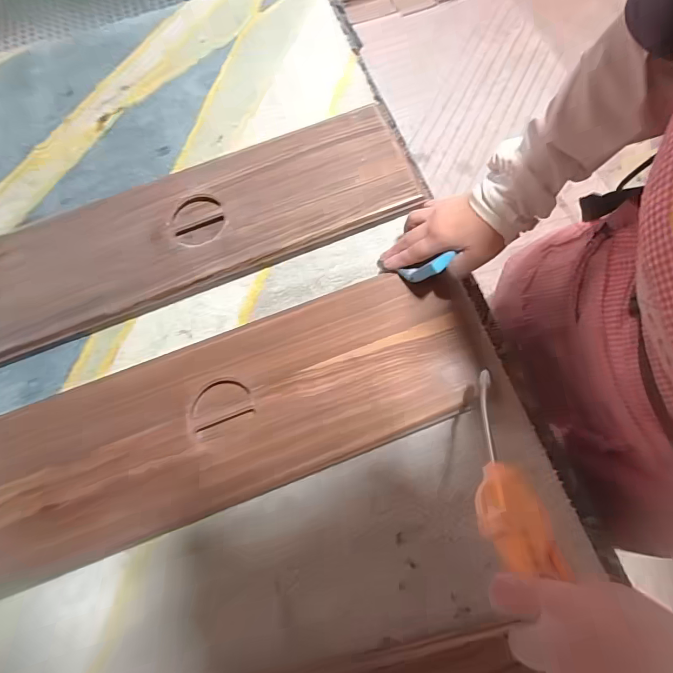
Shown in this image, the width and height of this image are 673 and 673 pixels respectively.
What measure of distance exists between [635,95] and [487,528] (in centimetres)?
33.8

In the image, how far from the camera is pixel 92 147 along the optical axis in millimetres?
591

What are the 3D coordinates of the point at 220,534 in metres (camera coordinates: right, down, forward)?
(-0.114, 0.196, 0.425)

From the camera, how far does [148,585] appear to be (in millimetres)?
417

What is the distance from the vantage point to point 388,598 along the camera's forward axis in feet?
1.29

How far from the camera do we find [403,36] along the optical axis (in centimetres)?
153.8

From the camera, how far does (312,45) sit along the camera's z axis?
614mm

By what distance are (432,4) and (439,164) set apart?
0.84 meters

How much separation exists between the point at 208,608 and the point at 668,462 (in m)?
0.43

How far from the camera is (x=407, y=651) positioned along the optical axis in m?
0.37

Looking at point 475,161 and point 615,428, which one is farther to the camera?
point 475,161

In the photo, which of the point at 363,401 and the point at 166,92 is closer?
the point at 363,401

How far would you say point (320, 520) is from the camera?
0.42 m

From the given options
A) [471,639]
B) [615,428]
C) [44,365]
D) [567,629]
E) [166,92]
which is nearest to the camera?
[567,629]

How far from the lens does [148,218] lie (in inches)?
20.48

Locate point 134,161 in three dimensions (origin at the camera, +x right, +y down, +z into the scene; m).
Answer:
(-0.289, -0.253, 0.577)

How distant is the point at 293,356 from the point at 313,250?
14.2 cm

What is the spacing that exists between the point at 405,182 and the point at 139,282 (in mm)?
350

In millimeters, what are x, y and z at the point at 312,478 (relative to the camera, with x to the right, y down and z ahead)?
(-24, 148, 436)

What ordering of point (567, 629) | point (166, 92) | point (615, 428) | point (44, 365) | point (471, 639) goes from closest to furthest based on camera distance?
1. point (567, 629)
2. point (471, 639)
3. point (615, 428)
4. point (44, 365)
5. point (166, 92)

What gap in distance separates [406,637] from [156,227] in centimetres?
52.1

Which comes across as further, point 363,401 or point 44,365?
point 44,365

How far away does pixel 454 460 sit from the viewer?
16.53 inches
